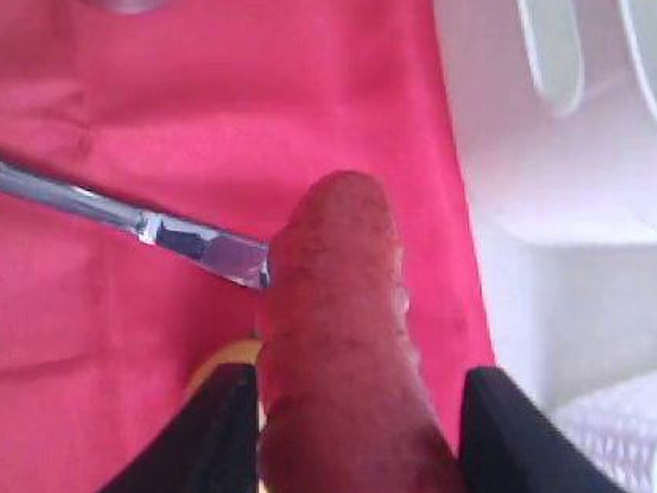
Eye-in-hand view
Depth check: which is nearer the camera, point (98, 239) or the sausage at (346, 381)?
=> Closer: the sausage at (346, 381)
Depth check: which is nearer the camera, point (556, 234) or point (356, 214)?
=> Closer: point (356, 214)
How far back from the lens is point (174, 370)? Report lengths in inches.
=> Depth: 11.1 inches.
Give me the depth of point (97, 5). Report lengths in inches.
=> 11.2 inches, roughly.
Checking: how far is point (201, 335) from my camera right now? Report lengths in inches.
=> Somewhere near 11.2 inches.
